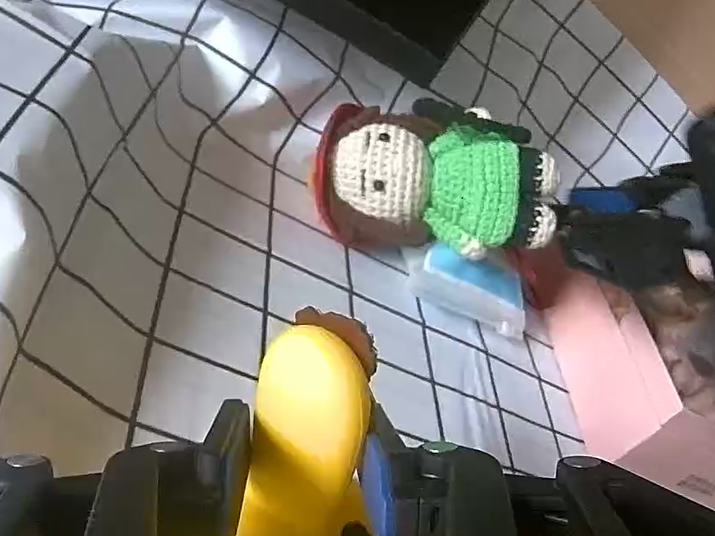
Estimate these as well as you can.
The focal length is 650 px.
Prompt: The crocheted doll less wide than 18 cm?
Response: Yes

Prompt: Let me know the length of the crocheted doll. Report lengths in centimeters.
Response: 12.5 cm

Prompt: If I drew a straight line from the pink box at (636, 423) to the crocheted doll at (443, 172), how long would it be, in centimeters?
Response: 18.2 cm

